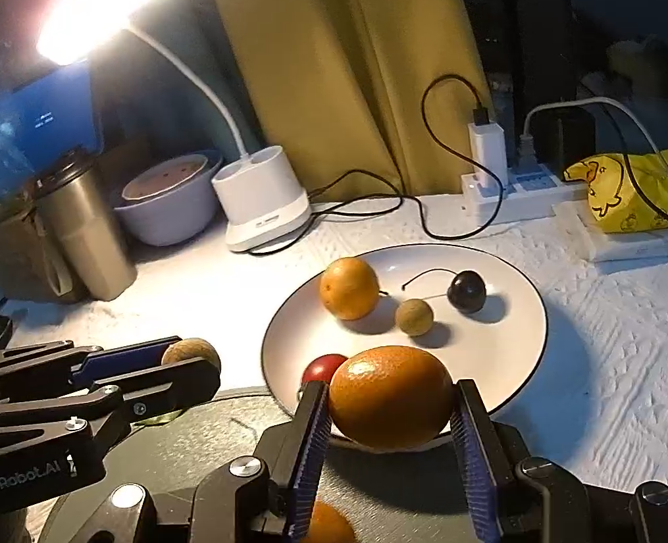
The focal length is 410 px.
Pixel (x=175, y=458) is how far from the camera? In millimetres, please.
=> approx. 232 mm
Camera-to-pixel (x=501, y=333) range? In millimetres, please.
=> approx. 241 mm
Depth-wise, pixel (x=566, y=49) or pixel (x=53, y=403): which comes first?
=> pixel (x=53, y=403)
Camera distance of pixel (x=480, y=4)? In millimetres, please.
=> approx. 361 mm
